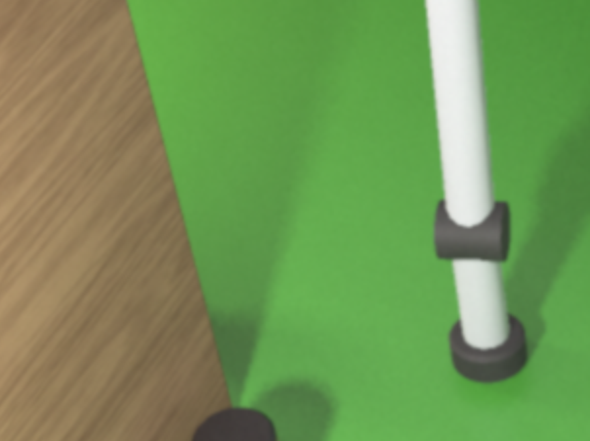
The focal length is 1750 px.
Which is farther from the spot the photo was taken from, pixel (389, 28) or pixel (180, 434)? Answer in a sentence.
Pixel (389, 28) is farther.
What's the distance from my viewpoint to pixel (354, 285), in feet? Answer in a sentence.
I'd estimate 5.9 feet.
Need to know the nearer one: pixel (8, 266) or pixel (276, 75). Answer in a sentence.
The nearer one is pixel (8, 266).
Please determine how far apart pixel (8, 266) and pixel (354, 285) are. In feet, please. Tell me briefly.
Best guess: 1.9 feet.
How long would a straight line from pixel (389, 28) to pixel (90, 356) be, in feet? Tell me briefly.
Roughly 2.8 feet in a straight line.
